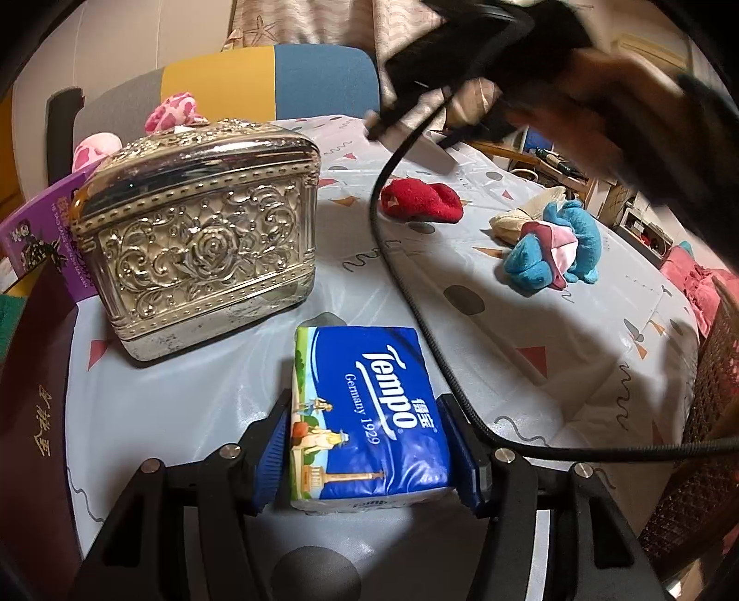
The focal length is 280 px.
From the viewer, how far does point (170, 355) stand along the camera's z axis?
0.421 ft

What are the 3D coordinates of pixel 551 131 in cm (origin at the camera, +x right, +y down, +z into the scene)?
(10.9, -11.3, 11.2)

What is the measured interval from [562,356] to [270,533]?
0.192 meters

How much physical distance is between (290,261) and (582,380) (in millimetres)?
192

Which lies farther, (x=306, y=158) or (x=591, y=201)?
(x=591, y=201)

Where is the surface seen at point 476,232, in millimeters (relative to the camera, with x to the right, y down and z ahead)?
(120, -98, 281)

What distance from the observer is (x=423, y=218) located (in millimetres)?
286

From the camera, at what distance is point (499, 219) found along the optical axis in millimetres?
271

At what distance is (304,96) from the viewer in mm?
687

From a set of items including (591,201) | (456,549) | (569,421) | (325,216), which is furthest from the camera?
(591,201)

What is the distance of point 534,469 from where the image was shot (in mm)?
64

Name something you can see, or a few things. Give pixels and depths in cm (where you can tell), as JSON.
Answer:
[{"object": "pink spotted plush", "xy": [173, 110]}, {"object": "ornate silver box", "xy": [203, 230], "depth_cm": 10.0}, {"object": "black cable", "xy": [411, 302]}, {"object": "patterned tablecloth", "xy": [508, 347], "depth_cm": 16.0}, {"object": "purple book", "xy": [42, 230]}, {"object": "blue Tempo tissue pack", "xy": [365, 398], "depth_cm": 9.7}]

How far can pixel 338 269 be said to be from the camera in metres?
0.201

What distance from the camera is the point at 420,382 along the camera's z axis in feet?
0.343

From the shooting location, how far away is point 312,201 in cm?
13.0

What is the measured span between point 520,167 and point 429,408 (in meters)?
1.359

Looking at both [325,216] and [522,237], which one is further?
[325,216]

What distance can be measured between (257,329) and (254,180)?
81mm
